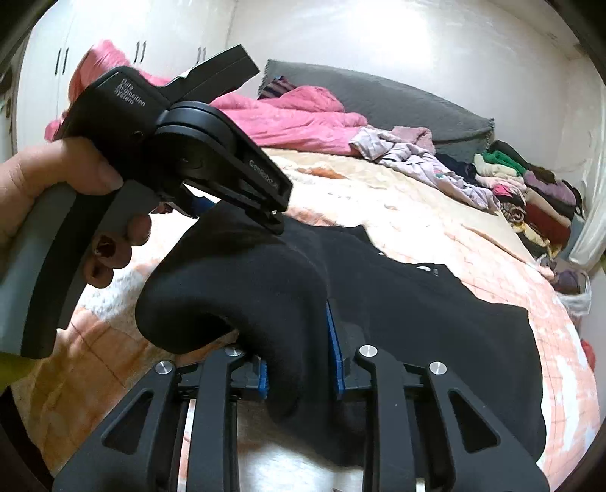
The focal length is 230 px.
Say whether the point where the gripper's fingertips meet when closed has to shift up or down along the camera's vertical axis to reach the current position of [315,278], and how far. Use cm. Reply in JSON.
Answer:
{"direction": "up", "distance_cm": 2.1}

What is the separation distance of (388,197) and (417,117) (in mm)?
1578

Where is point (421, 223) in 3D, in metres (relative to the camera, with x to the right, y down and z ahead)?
(0.235, -0.048, 0.410)

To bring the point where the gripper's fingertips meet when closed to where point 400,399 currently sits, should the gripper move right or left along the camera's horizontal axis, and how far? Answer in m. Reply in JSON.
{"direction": "right", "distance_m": 0.027}

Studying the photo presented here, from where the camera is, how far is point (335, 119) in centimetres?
102.4

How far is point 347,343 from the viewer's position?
83mm

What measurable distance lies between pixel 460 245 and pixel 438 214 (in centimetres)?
16.3

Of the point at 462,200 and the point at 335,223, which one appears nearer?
the point at 335,223

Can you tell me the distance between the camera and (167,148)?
0.070 metres

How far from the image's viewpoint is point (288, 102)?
1.431 meters

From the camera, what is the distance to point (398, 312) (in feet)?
0.625

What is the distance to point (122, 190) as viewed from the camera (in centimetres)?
7.9

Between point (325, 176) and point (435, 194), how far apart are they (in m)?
0.437

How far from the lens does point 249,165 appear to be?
0.329 ft

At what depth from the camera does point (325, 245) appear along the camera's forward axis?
0.248 m

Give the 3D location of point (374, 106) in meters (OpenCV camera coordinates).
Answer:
(0.606, -1.168, 1.592)

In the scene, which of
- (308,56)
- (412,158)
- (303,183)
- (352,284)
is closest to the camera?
(352,284)

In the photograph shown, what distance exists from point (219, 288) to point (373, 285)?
0.160 m

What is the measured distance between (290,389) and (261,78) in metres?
2.581

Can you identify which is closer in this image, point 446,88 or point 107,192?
point 107,192

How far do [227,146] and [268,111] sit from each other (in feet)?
2.874

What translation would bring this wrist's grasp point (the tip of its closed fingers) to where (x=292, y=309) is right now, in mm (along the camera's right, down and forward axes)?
(-5, -10, -30)

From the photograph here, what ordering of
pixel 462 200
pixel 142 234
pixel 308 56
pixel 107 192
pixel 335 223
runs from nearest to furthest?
pixel 107 192 < pixel 142 234 < pixel 335 223 < pixel 462 200 < pixel 308 56

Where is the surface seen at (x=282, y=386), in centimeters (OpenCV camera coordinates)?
(-0.8, 5.7, 8.4)

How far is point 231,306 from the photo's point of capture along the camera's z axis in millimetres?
86

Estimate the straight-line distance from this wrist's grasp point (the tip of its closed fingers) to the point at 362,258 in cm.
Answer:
13.5

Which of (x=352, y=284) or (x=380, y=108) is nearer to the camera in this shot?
(x=352, y=284)
